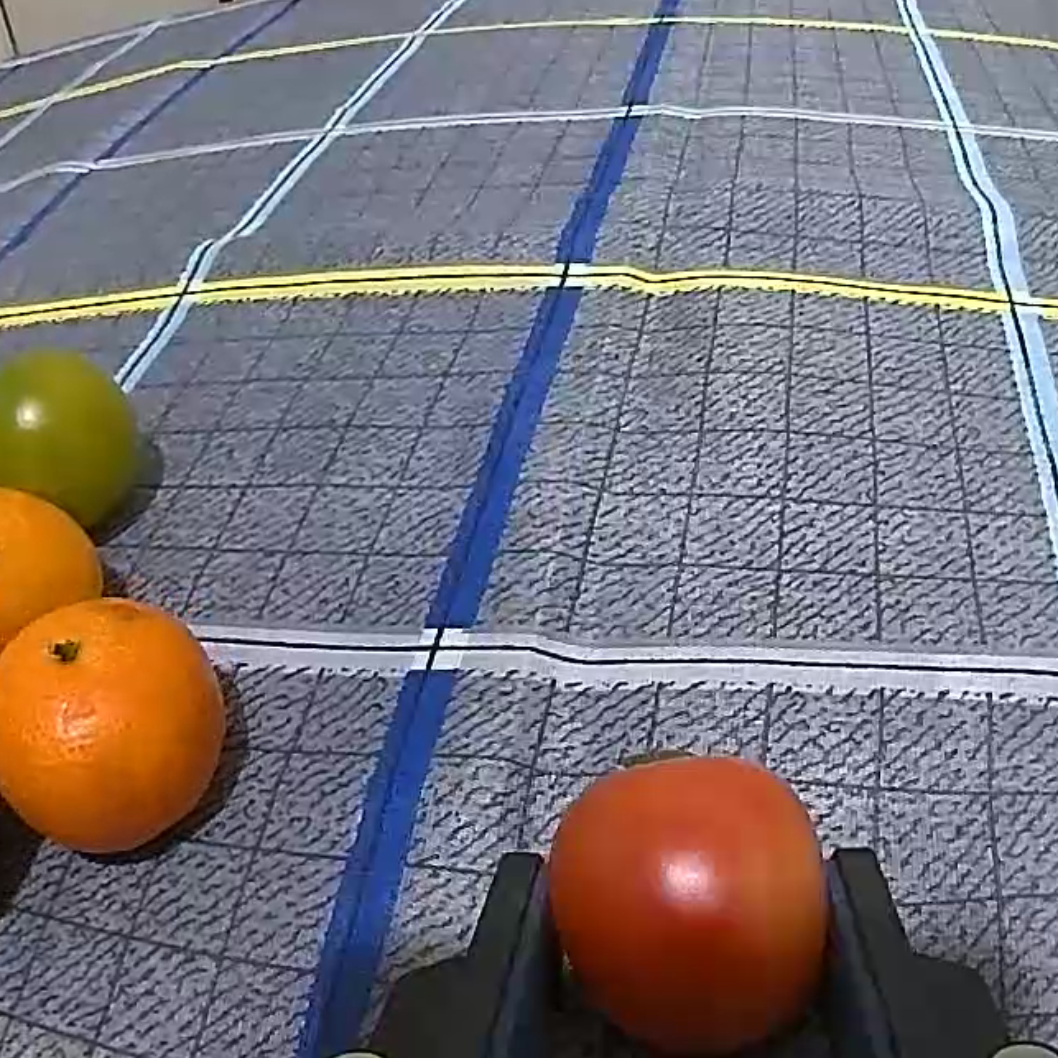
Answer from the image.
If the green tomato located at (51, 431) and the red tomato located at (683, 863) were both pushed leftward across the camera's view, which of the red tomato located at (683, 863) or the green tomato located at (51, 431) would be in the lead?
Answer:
the green tomato
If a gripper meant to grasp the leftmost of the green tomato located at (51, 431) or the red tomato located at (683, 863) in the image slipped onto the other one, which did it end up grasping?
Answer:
the red tomato
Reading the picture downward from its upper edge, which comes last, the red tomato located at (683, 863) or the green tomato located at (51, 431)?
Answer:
the red tomato
